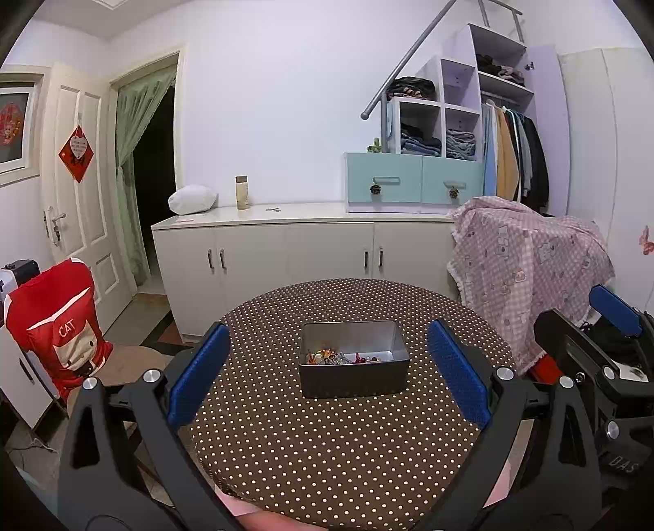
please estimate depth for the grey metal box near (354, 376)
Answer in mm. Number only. 285
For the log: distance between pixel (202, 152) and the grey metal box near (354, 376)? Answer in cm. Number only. 164.4
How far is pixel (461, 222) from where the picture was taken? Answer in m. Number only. 1.086
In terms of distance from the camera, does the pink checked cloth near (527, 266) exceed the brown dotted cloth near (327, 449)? Yes
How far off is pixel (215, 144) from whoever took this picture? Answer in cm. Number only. 141.0
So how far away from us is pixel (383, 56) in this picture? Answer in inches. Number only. 48.1
